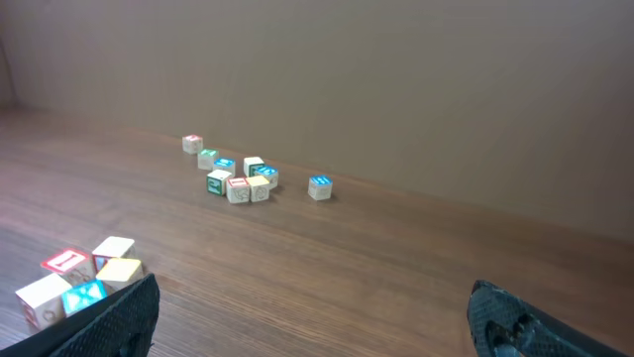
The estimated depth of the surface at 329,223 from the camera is 49 cm.
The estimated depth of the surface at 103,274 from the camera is 30 cm.
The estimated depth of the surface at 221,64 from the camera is 64 cm.
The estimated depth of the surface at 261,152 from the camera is 69 cm.
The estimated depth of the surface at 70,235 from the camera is 39 cm.
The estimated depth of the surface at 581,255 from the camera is 48 cm.
